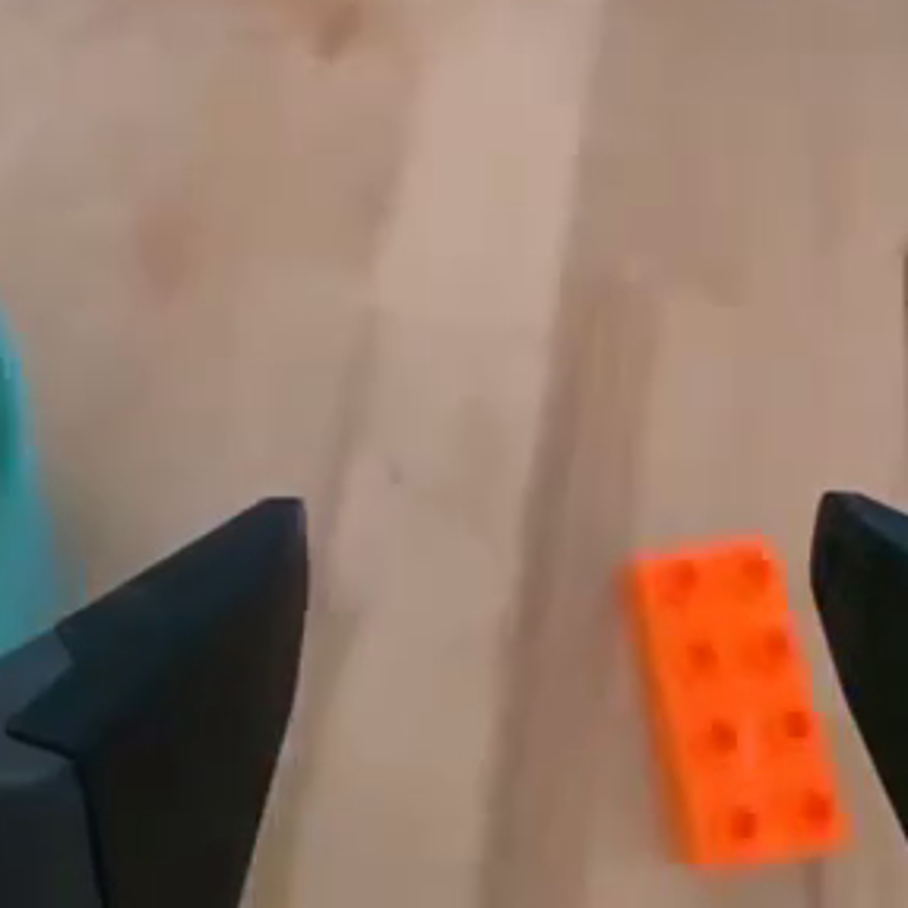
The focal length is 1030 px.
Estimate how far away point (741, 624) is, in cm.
22.4
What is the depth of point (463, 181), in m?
0.284
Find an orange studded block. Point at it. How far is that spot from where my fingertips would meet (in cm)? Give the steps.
Where the fingertips would meet: pixel (562, 560), depth: about 11.0 cm
Orange studded block: pixel (707, 590), depth: about 22.8 cm
Forward = object depth - fingertip depth = 22.8 - 11.0 = 11.8 cm
Right of the fingertips: about 4.3 cm
Down from the fingertips: about 2.8 cm
Distance = sqrt(forward^2 + right^2 + down^2) = sqrt(11.8^2 + 4.3^2 + 2.8^2) = 12.9 cm
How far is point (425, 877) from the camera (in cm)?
21.3
